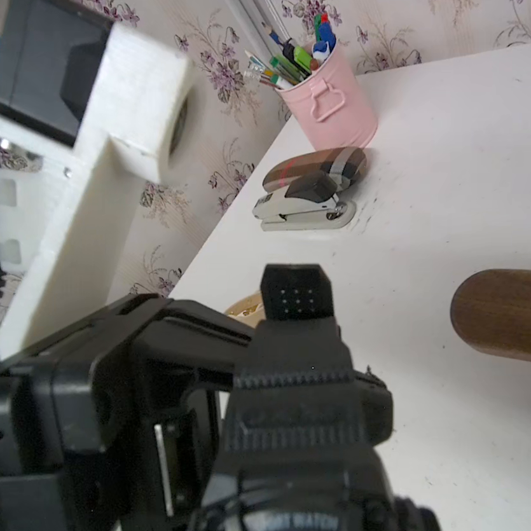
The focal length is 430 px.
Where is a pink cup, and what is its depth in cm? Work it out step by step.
Pixel: (328, 102)
Opposite edges: (312, 73), (359, 146)
Size in pixels = √((359 − 312)² + (146 − 73)²) = 87 px
Actual size ≈ 10.5 cm
Depth = focal length × actual size / size in pixels = 430 × 10.5 / 87 = 51.9 cm
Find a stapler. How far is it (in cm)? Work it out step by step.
Pixel: (303, 205)
Opposite edges: (290, 183), (314, 228)
Size in pixels = √((314 − 290)² + (228 − 183)²) = 51 px
Actual size ≈ 6.0 cm
Depth = focal length × actual size / size in pixels = 430 × 6.0 / 51 = 50.6 cm
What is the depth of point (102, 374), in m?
0.10
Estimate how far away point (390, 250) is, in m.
0.45
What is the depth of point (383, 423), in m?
0.14
